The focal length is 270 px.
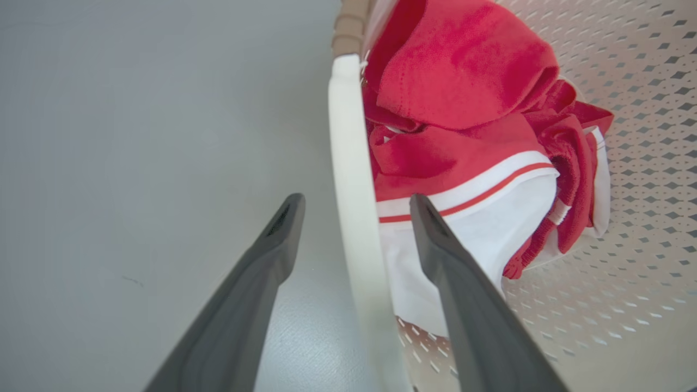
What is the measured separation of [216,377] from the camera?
0.052m

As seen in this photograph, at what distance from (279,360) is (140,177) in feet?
0.670

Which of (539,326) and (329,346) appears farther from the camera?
(329,346)

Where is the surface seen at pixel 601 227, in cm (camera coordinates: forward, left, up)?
(22.1, -22.3, -3.6)

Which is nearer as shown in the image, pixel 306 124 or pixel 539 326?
pixel 539 326

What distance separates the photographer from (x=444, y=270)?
0.238 ft

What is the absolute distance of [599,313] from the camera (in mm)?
163

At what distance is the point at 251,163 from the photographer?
0.792ft

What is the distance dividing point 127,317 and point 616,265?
0.409 meters

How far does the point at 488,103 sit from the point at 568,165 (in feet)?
0.297

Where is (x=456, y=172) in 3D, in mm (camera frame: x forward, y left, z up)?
(132, -55, 7)

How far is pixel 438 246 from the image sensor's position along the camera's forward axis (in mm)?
76

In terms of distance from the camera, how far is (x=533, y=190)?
13.8 centimetres

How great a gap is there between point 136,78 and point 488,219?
30.5 centimetres

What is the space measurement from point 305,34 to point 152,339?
314 millimetres

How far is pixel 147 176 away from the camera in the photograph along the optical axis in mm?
229

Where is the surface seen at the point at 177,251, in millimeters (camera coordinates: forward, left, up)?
(231, 150, -57)

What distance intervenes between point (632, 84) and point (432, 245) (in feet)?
0.871

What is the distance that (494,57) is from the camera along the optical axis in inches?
5.04

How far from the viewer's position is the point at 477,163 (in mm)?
130
